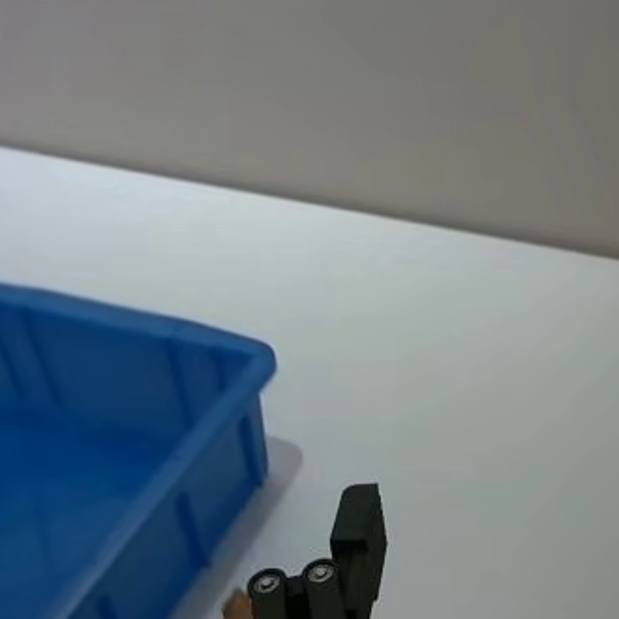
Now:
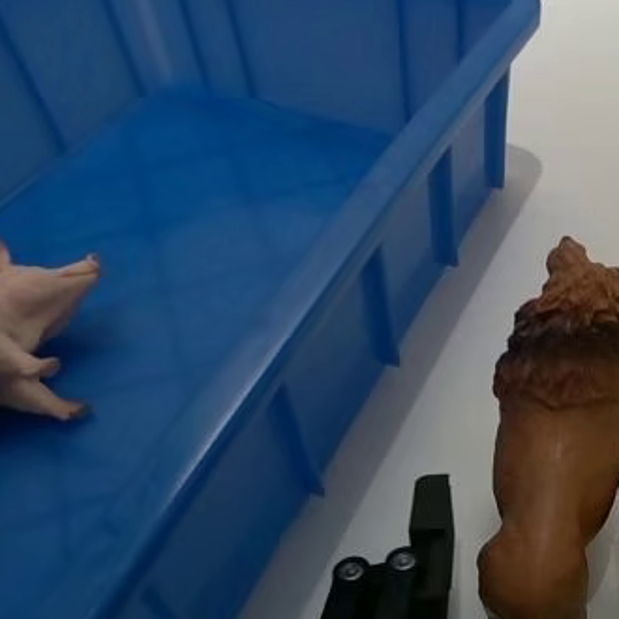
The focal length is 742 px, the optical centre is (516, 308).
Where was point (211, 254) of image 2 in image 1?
[0, 575]
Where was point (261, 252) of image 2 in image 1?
[45, 569]
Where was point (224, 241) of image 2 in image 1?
[14, 560]
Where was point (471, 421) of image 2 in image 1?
out of view
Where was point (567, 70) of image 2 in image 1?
[343, 362]
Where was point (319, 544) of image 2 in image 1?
out of view
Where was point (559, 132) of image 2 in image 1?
[326, 424]
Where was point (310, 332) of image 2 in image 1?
out of view
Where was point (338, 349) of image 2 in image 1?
out of view
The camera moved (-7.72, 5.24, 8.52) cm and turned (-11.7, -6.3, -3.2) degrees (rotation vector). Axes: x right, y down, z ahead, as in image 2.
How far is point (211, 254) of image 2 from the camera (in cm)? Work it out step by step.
Match in image 1: (0, 575)
Lens distortion: too large to triangulate
Depth by eye: about 25.5 cm
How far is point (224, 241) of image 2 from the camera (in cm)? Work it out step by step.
Match in image 1: (14, 560)
Lens distortion: too large to triangulate
Depth by eye: about 25.9 cm
